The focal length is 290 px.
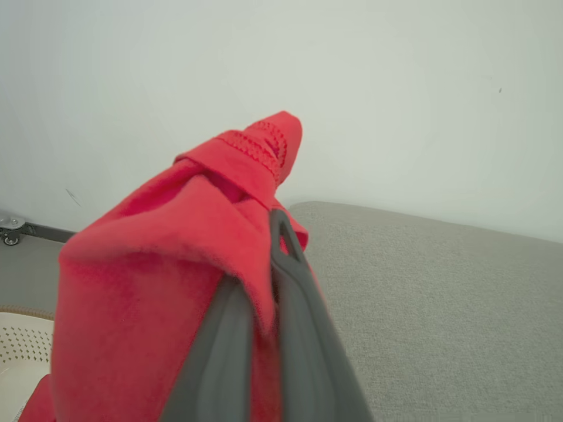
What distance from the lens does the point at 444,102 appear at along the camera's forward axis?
46.7 cm

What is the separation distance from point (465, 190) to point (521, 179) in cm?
7.7

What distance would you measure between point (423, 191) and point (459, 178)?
55 mm

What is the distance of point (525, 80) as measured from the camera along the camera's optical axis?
0.44m

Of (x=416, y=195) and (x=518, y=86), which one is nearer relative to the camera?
(x=518, y=86)

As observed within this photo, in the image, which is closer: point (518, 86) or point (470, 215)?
point (518, 86)

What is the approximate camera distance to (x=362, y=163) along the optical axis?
52.6cm

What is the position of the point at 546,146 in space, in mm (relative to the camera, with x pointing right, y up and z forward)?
(392, 96, 459)

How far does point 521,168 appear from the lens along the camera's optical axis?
1.571 feet

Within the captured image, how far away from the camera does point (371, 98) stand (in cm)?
48.0

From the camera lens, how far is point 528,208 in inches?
19.72

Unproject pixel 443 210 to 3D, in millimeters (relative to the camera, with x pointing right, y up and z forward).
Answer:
(282, 1, 532)

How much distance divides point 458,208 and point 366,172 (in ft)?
0.55

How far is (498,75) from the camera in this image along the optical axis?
441 millimetres

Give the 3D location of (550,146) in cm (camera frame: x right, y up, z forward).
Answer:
(39.7, 9.4, 45.7)

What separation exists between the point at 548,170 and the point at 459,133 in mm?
145

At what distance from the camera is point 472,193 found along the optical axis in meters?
0.51

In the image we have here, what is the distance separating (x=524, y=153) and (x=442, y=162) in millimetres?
112

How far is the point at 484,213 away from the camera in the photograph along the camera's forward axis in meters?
0.52

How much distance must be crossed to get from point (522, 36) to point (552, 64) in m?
0.06
